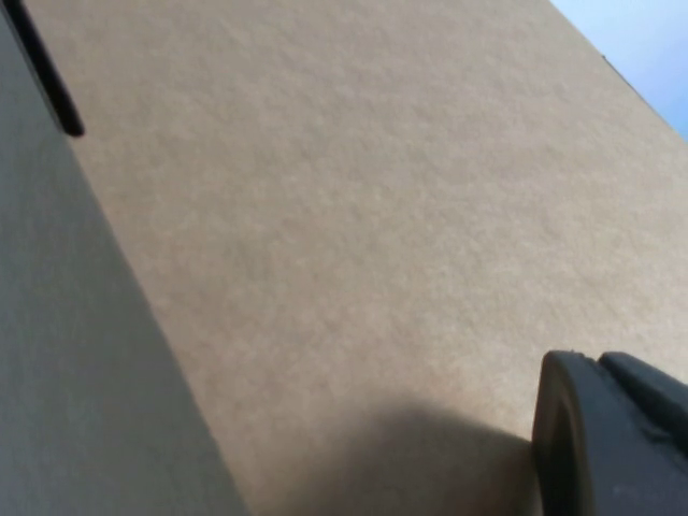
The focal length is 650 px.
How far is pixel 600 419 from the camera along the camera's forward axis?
8.9cm

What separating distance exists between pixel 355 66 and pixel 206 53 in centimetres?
4.5

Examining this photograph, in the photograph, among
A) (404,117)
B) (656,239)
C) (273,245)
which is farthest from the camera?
(656,239)

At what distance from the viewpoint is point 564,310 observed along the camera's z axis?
0.492 feet

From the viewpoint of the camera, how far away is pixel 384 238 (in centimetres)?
13.2

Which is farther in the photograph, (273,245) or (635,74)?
(635,74)

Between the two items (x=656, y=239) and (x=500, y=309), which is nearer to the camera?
(x=500, y=309)

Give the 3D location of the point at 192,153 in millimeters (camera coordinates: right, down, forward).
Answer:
(-28, -20, 118)

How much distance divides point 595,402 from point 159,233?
70 millimetres

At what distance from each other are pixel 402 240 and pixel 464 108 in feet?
0.233

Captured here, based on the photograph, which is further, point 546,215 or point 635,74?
point 635,74

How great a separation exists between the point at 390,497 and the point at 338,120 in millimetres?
87

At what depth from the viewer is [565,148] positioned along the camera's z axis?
0.679 feet

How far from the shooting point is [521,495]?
0.356 ft

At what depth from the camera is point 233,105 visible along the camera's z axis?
133 mm

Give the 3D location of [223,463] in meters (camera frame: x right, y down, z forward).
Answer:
(-0.016, 0.026, 0.085)

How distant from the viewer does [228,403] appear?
0.298ft

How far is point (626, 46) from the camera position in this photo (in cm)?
66.8

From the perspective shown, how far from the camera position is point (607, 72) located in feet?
0.911

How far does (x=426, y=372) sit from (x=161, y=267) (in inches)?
1.90

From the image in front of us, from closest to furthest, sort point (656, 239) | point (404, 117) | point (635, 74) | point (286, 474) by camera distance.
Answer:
point (286, 474) < point (404, 117) < point (656, 239) < point (635, 74)

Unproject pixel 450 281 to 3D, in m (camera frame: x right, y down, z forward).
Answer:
(0.022, 0.003, 0.135)

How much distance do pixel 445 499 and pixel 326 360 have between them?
2.8cm
